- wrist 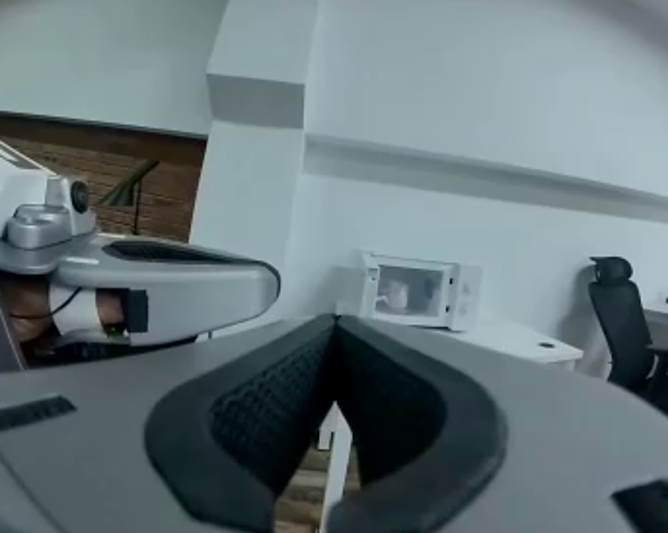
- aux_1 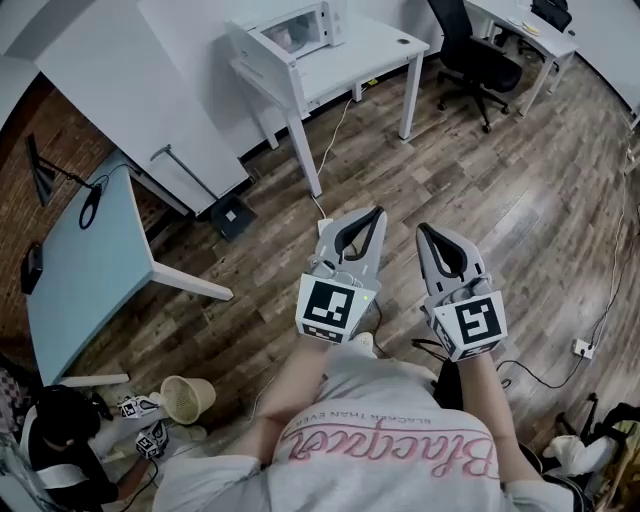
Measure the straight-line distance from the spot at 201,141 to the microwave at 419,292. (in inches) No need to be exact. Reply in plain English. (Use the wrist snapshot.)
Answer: The distance from the spot at 201,141 to the microwave at 419,292 is 47 in.
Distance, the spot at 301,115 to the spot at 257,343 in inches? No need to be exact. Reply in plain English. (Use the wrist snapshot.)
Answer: From the spot at 301,115 to the spot at 257,343 it is 45 in.
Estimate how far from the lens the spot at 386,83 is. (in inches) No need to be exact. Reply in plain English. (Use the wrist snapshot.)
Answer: The depth at the spot at 386,83 is 44 in.
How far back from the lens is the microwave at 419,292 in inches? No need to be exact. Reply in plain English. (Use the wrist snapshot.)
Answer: Seen from the camera, the microwave at 419,292 lies at a depth of 45 in.
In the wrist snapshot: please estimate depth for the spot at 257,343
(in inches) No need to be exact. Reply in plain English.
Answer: Looking through the camera, the spot at 257,343 is about 4 in away.
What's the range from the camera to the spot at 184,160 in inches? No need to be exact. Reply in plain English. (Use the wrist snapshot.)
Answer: From where the picture was taken, the spot at 184,160 is about 51 in away.
